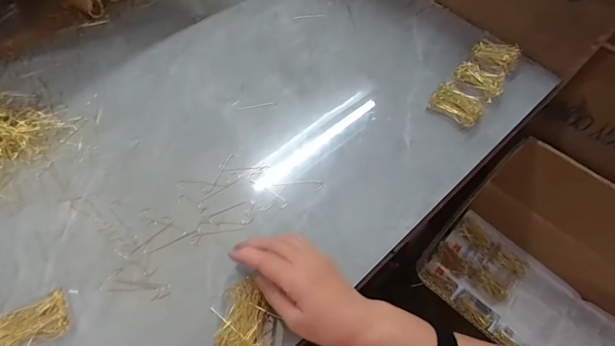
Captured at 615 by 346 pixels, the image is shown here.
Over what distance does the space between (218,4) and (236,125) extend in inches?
11.01

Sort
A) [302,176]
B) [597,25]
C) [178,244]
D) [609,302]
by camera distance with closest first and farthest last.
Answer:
[178,244] → [302,176] → [597,25] → [609,302]

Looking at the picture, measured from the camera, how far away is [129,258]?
16.09 inches

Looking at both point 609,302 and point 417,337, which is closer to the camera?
point 417,337

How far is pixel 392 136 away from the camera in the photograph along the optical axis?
51.3 centimetres

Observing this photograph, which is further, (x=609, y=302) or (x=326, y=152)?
(x=609, y=302)

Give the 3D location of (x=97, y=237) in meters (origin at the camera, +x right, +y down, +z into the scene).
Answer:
(-0.238, 0.073, 0.419)

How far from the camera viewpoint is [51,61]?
568 mm

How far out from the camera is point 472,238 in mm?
814

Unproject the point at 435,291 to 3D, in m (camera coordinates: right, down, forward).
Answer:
(0.167, 0.155, 0.483)

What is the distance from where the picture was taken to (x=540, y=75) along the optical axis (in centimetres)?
59.3

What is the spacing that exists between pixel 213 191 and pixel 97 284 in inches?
6.17

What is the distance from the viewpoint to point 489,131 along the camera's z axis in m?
0.524

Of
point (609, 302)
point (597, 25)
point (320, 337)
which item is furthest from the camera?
point (609, 302)

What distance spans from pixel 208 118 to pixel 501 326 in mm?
673

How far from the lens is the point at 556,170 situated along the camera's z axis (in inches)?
23.73

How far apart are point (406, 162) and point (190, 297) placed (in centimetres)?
31.4

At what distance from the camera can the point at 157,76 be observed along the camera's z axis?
550mm

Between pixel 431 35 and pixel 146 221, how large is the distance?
52.5 centimetres

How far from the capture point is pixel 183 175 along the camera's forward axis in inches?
18.41

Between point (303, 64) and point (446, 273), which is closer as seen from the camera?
point (303, 64)

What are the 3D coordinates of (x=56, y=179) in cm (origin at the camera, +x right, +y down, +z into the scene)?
(-31.3, 0.8, 46.0)

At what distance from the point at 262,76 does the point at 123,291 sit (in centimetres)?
34.5
